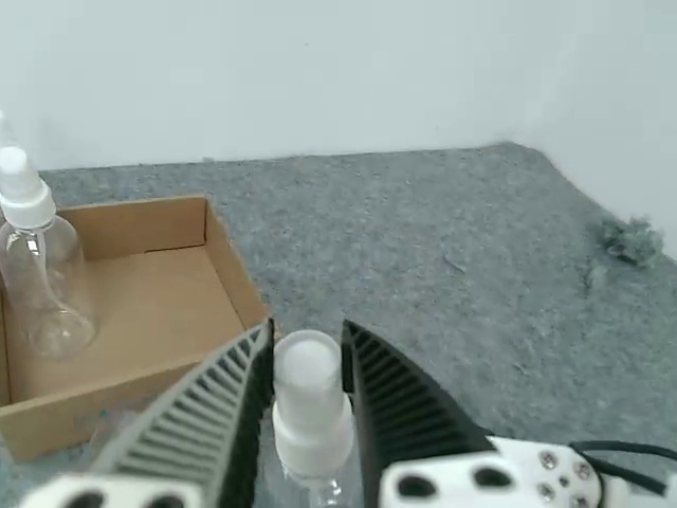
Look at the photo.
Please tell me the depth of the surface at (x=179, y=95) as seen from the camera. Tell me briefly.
Close to 44.8 cm.
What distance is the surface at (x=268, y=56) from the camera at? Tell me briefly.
Roughly 45.1 cm.
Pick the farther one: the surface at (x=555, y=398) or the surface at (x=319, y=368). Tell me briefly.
the surface at (x=555, y=398)
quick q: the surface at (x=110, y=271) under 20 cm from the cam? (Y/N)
N.
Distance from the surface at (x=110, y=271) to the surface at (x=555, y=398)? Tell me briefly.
About 36.6 cm, straight-line.
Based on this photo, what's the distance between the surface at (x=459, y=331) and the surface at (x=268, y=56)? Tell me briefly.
It comes to 30.8 cm.
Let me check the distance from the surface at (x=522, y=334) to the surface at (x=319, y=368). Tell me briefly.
About 34.7 cm apart.
